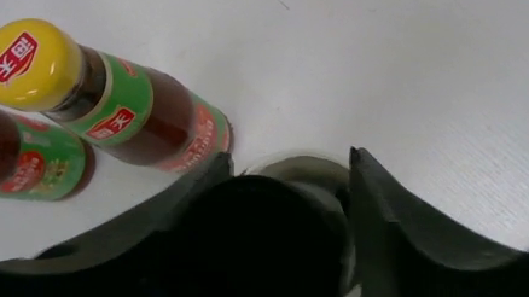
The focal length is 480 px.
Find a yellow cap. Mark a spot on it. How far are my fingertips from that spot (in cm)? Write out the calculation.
Where the fingertips would meet: pixel (290, 160), depth ≈ 14.9 cm
Yellow cap: pixel (29, 59), depth ≈ 16.4 cm
Ahead = object depth - fingertip depth = 16.4 - 14.9 = 1.5 cm
Right of the fingertips ≈ -9.1 cm
Down from the fingertips ≈ -3.3 cm
Distance = sqrt(ahead^2 + right^2 + down^2) = sqrt(1.5^2 + (-9.1)^2 + (-3.3)^2) = 9.8 cm
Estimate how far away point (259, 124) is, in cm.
34.3
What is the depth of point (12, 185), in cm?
28.1
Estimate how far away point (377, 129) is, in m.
0.331
